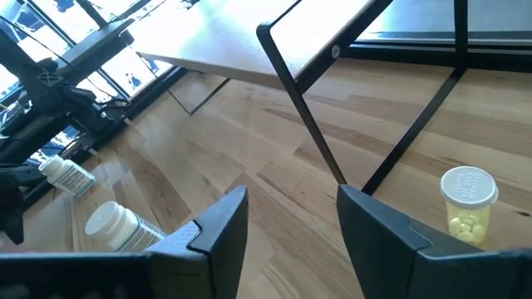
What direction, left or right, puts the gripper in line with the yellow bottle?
Right
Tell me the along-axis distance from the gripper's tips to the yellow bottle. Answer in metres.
0.047 meters
